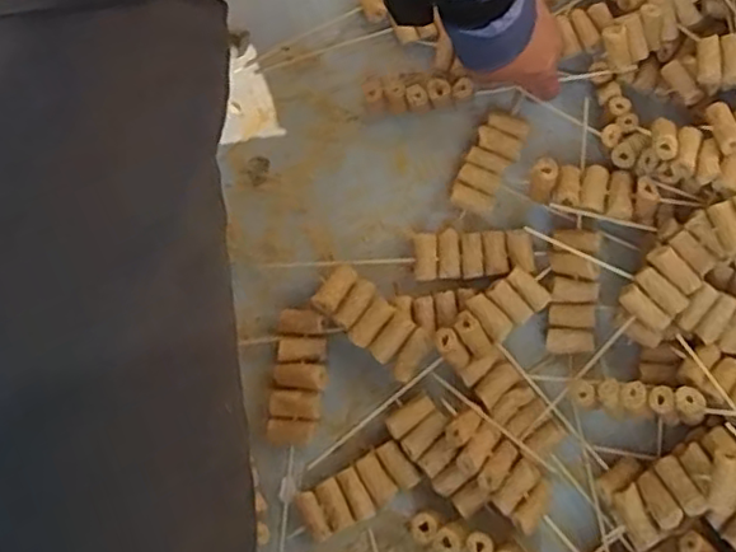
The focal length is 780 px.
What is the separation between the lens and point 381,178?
26.41 inches

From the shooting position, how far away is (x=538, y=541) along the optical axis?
59.7 cm

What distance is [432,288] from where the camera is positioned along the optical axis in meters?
0.632

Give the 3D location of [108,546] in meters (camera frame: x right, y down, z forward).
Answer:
(-0.073, 0.074, 0.250)

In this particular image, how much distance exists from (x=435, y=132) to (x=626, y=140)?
0.539 feet

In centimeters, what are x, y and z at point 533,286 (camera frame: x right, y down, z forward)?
(13.1, 0.4, 60.3)

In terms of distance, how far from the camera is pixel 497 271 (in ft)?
2.048

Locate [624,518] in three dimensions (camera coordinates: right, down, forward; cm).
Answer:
(18.0, 16.1, 55.9)

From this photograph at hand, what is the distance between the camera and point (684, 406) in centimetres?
54.2

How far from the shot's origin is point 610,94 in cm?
62.1

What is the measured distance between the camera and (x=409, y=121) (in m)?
0.671

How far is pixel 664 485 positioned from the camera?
55.6 cm

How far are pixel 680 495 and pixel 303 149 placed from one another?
387 mm

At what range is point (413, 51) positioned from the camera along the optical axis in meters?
0.676
